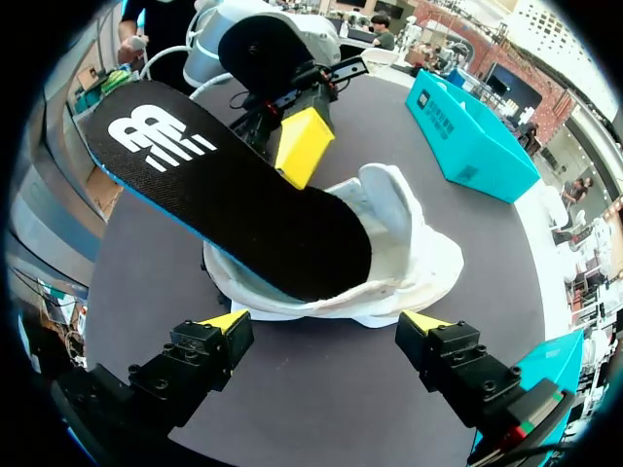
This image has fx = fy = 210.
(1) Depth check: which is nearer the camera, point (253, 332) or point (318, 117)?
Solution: point (318, 117)
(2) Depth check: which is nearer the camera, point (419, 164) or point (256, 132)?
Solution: point (256, 132)
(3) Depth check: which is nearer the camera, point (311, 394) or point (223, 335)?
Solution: point (223, 335)
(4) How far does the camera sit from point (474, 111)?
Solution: 484 mm
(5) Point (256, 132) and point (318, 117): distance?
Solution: 60 mm
